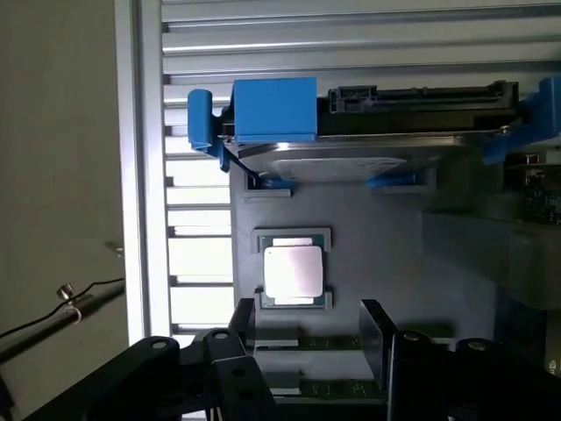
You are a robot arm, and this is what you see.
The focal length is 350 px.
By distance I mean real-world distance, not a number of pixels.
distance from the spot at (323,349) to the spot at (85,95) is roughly 120.1 cm
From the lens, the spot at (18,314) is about 118.0 cm away.
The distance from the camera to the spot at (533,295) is 12.3 cm.
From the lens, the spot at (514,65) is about 25.1 cm away.
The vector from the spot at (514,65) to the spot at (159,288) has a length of 31.7 cm.
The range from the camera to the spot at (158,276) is 27.5 cm.
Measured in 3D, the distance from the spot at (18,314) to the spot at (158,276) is 124.9 cm.
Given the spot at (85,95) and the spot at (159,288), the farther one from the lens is the spot at (85,95).
